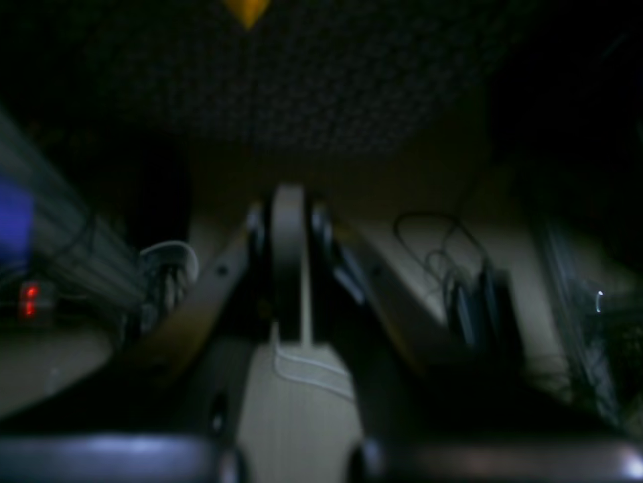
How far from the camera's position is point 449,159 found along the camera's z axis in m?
0.402

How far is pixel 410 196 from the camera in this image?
37.9 cm

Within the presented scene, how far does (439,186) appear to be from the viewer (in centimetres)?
39.0

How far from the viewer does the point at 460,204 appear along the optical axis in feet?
1.268

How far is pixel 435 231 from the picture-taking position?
370 mm

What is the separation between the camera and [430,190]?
0.386m

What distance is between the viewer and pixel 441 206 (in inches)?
15.04
